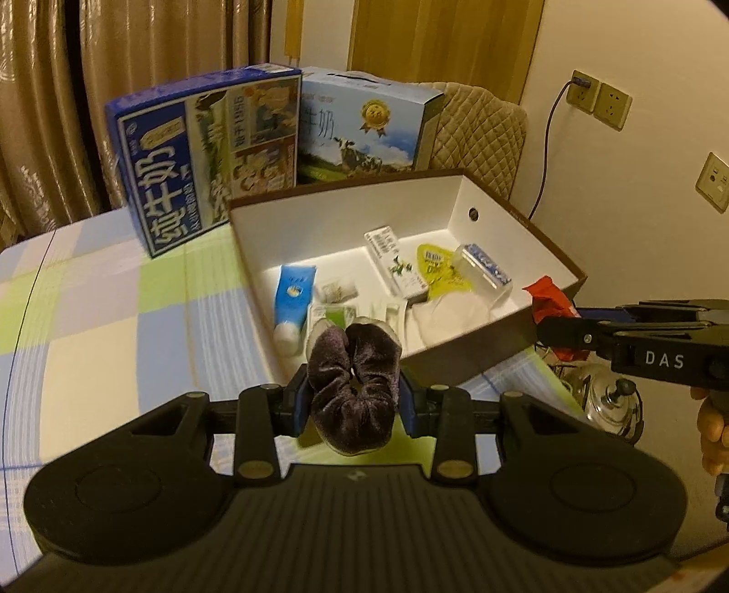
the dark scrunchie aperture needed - 33 millimeters
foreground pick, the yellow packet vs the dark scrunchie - The dark scrunchie
